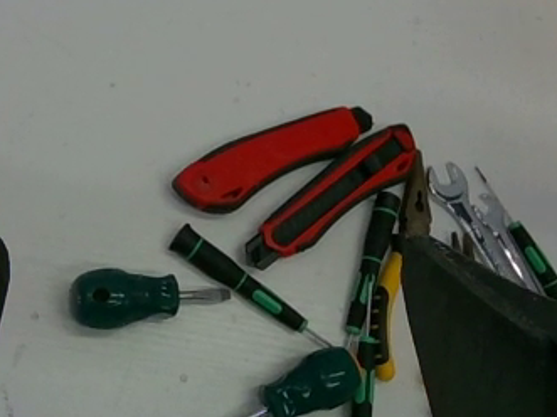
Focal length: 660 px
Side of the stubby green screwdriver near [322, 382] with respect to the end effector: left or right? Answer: Confirmed: right.
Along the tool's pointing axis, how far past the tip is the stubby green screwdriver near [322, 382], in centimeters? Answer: 6.4 centimeters along the approach axis.
